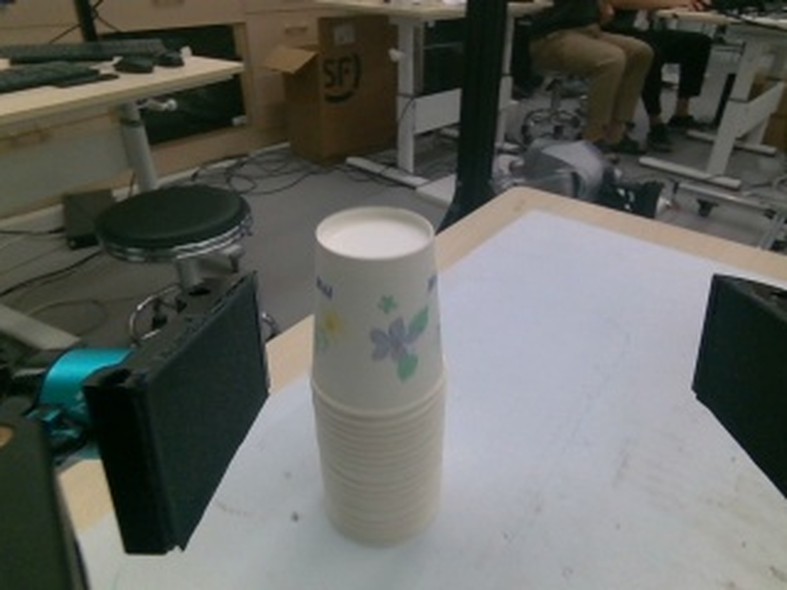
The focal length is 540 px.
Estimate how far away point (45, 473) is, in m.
0.056
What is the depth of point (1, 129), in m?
1.025
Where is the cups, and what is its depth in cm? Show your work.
Pixel: (379, 394)
Opposite edges: (313, 376), (443, 376)
Size in pixels = 443 − 313 = 130 px
True size ≈ 6.4 cm
Depth = focal length × true size / size in pixels = 540 × 6.4 / 130 = 26.6 cm
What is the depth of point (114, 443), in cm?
6.6
